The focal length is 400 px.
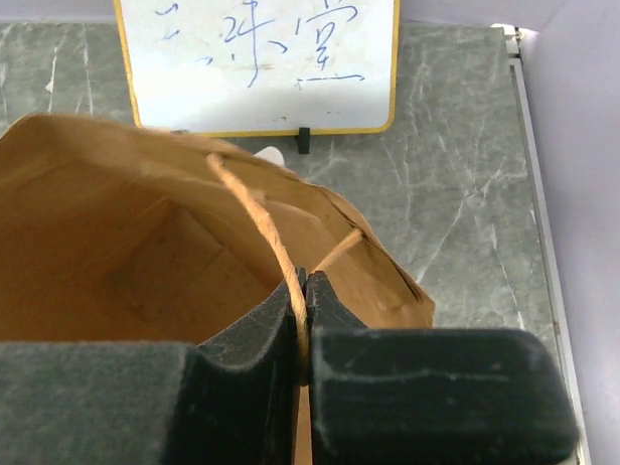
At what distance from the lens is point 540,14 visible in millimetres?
522

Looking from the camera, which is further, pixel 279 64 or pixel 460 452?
pixel 279 64

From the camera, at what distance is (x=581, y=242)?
1.568 ft

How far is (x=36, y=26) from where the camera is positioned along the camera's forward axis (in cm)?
50.8

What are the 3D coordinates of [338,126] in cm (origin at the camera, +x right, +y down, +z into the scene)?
(3.4, -12.6, 46.8)

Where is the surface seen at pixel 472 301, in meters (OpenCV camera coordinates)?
(0.193, 0.082, 0.464)

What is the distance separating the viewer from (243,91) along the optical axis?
0.447 meters

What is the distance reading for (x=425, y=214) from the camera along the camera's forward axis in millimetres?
482

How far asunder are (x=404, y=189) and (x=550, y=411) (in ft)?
1.546

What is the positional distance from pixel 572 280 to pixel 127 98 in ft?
1.998

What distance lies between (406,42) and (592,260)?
1.197 ft

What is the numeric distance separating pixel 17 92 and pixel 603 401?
79.2 centimetres

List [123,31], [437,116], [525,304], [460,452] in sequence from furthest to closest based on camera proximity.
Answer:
[437,116], [525,304], [123,31], [460,452]

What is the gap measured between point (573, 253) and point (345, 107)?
0.343 meters

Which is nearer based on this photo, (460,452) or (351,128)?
(460,452)

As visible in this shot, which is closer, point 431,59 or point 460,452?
point 460,452

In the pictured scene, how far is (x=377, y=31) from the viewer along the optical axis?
43.3cm

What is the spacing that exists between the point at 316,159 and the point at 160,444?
473 mm

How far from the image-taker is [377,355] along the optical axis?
0.113 ft

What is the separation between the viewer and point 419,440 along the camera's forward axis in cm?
3.1

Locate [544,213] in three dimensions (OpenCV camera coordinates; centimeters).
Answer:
(30.4, -2.4, 50.1)

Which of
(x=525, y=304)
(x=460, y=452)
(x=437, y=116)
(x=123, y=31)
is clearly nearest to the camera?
(x=460, y=452)

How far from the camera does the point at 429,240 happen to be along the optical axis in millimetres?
476
